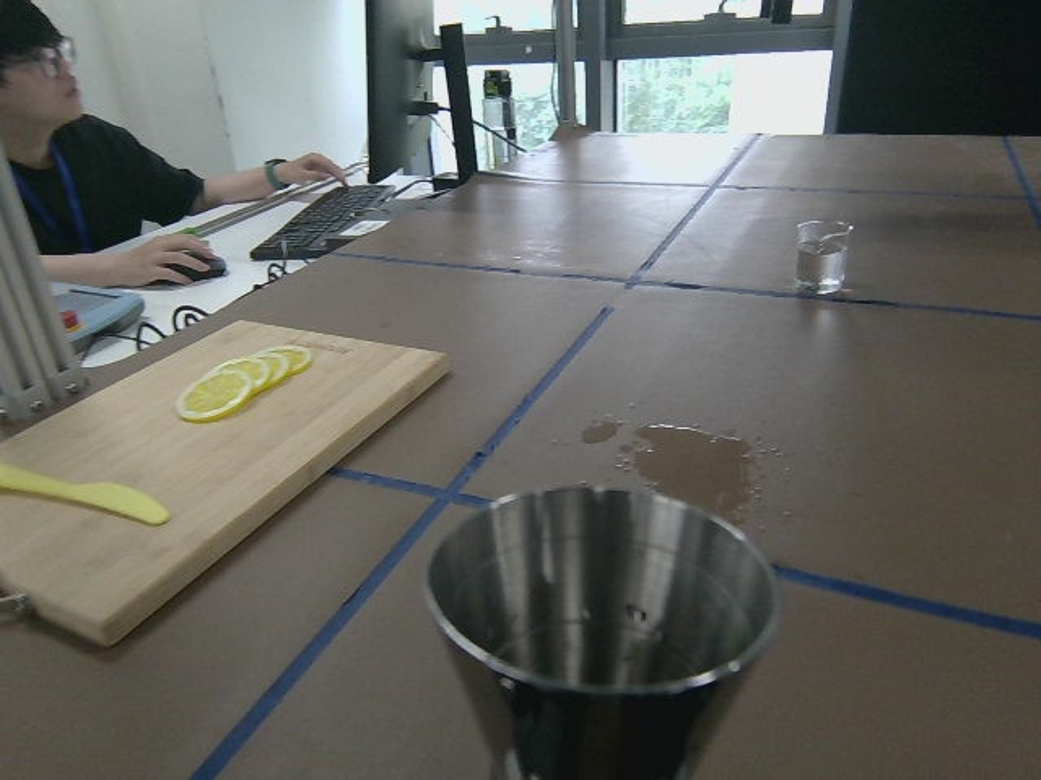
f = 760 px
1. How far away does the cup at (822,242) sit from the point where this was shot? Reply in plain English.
From where the picture was taken, the cup at (822,242) is about 0.722 m away.
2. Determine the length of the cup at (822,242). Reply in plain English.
The estimated length of the cup at (822,242) is 0.070 m.
